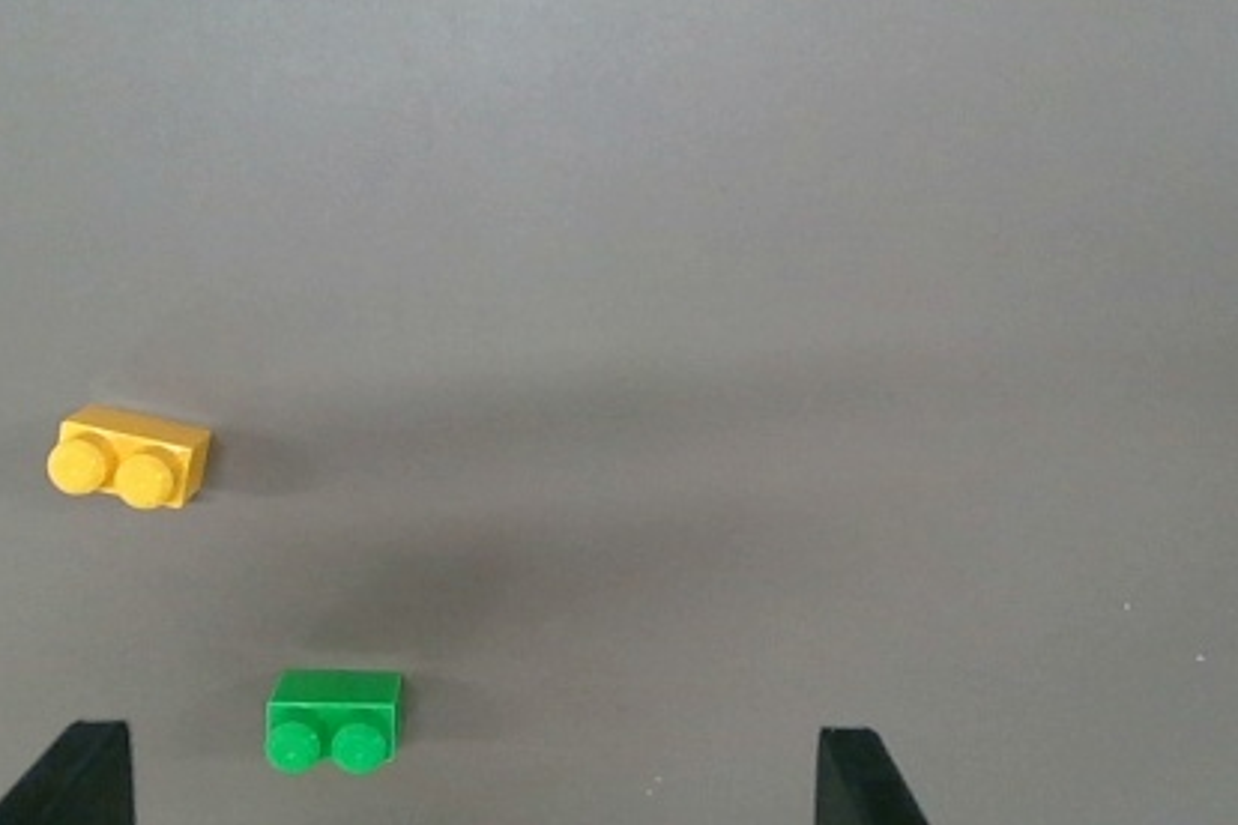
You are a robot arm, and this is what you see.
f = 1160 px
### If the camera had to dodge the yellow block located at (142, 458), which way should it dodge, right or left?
Right

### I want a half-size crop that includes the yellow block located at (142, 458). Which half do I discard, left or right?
Right

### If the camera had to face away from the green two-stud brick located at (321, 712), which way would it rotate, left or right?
Right

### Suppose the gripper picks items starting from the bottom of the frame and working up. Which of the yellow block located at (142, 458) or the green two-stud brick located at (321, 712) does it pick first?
The green two-stud brick

